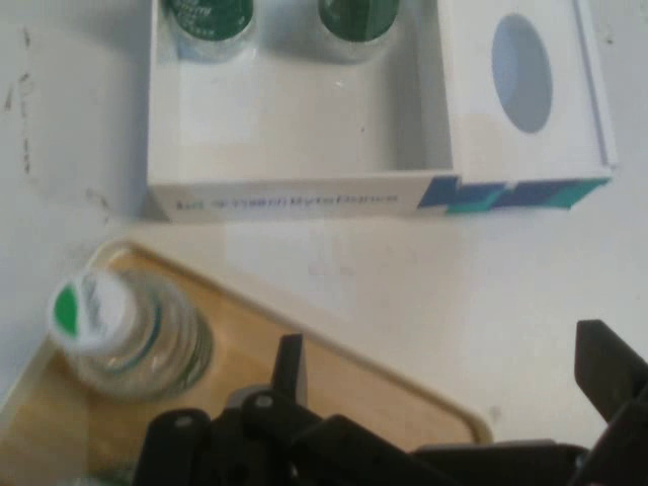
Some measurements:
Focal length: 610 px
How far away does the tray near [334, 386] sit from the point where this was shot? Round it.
about 42 cm
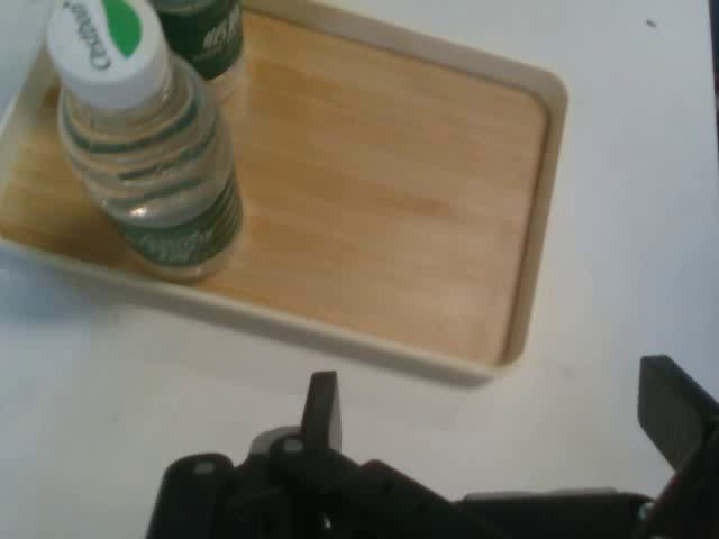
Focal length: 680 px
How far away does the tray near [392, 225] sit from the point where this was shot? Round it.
about 39 cm
